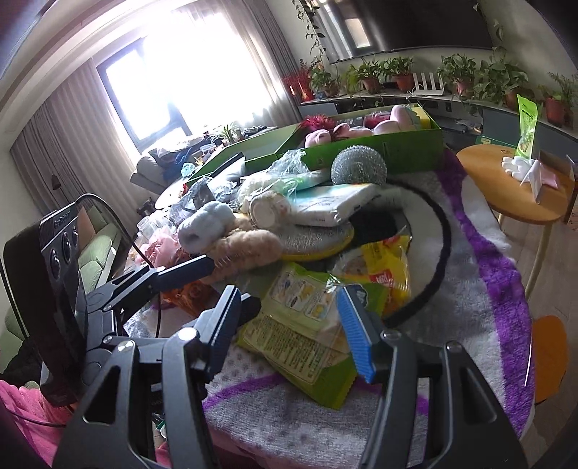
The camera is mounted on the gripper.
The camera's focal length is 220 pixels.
the steel wool ball at (358, 166) distance from viewpoint: 268mm
the steel wool ball at (358, 166) ↔ the point at (331, 137) distance: 103mm
camera range to the pale blue fluffy scrunchie at (202, 223): 238mm
the yellow packet at (387, 278) distance to camera: 168mm
the black headband at (444, 253) → the open green box at (383, 148) length: 186mm
distance from camera to the point at (327, 286): 178mm
straight-line distance the wipes pack at (336, 205) to the yellow packet at (387, 278): 83mm
